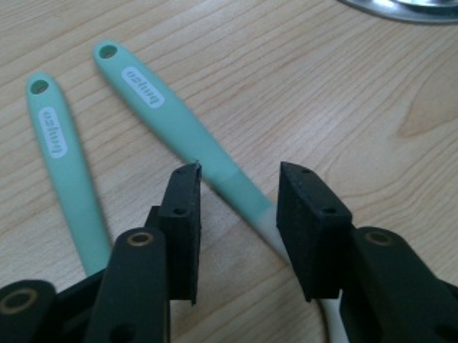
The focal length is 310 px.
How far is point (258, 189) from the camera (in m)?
0.12
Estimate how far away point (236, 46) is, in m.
0.15
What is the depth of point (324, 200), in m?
0.07
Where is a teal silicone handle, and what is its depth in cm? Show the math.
Pixel: (47, 109)
Edges: (51, 177), (86, 166)
Apparent size = √((86 − 51)² + (177 − 166)²) = 37 px
True size ≈ 1.4 cm
Depth = focal length × true size ÷ apparent size = 310 × 1.4 ÷ 37 = 11.7 cm
